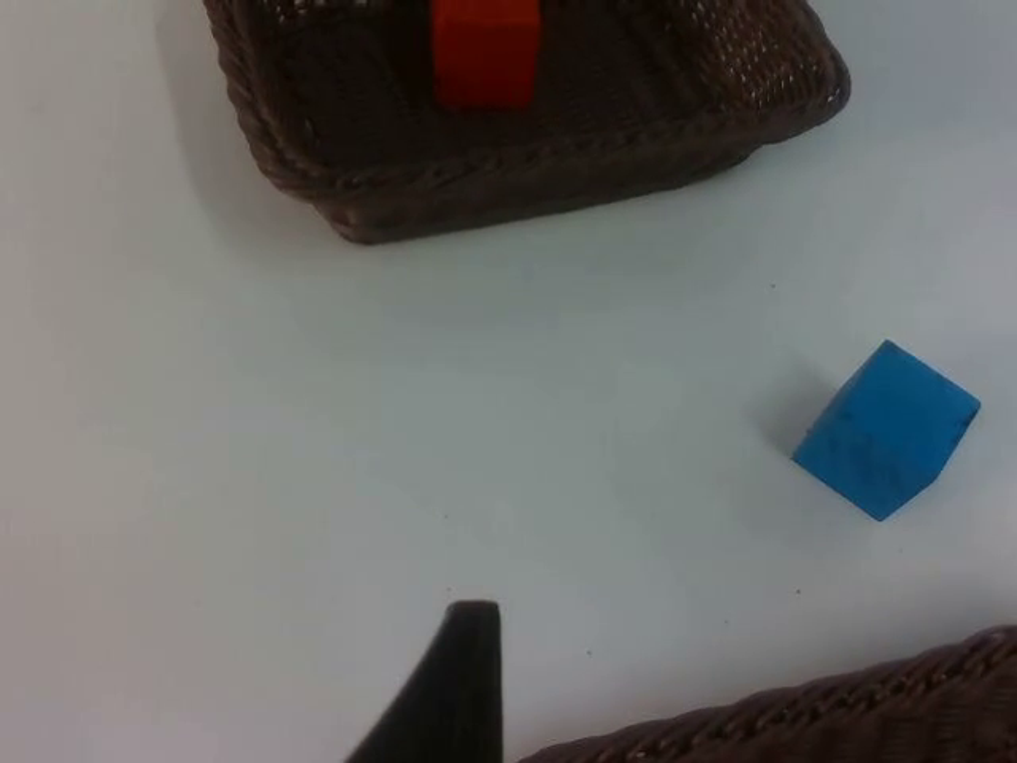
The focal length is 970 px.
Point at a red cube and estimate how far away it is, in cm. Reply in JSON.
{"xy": [485, 53], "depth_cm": 47.8}
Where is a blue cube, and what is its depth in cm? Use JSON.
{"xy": [884, 429], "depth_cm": 41.2}
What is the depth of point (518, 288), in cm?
48.1
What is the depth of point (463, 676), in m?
0.095
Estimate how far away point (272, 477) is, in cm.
41.5
